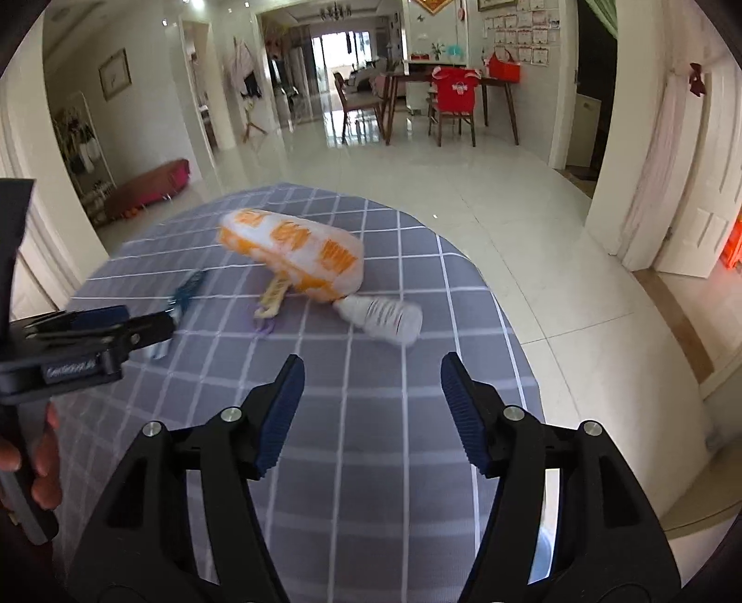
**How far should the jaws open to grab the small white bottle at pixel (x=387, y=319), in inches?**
1.0 in.

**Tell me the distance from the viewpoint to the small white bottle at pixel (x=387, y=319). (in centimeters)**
17.1 cm.

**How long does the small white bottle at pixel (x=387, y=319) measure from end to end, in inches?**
2.3 in.

